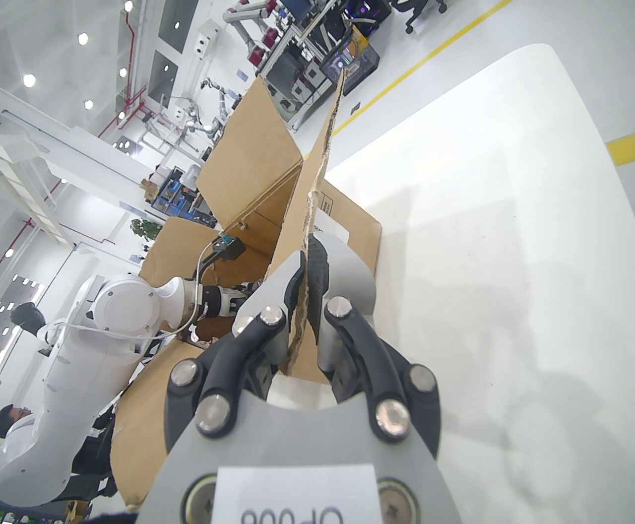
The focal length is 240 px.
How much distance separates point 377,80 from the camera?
2.187 m

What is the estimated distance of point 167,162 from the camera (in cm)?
614.5

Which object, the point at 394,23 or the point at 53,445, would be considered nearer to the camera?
the point at 53,445

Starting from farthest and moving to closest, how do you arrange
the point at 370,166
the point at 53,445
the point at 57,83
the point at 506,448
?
the point at 57,83 → the point at 370,166 → the point at 53,445 → the point at 506,448

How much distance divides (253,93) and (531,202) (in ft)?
1.124

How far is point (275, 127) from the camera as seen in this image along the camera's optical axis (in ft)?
1.001

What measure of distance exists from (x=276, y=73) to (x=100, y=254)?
689.0cm

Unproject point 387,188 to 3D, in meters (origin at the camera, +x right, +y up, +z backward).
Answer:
(0.141, 0.118, -0.401)

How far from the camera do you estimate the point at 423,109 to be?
0.416 meters

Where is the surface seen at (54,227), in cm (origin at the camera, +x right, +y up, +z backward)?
(-704.4, 86.4, -640.2)

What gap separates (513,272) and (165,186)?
7.208 meters

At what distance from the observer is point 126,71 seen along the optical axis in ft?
20.618

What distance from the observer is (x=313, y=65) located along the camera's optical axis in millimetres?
2906

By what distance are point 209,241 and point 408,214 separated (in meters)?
0.410

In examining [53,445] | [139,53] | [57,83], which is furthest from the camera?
[139,53]

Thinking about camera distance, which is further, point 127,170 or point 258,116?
point 127,170

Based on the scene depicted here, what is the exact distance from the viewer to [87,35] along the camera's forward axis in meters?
4.811

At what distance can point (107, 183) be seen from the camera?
588.6 cm

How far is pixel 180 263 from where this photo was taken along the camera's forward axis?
19.34 inches

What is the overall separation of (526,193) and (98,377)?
0.538m

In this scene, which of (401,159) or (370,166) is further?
(370,166)

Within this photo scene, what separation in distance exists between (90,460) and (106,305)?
1.914 metres

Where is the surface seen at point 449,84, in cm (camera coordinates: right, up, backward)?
(88.2, 105.3, -134.5)
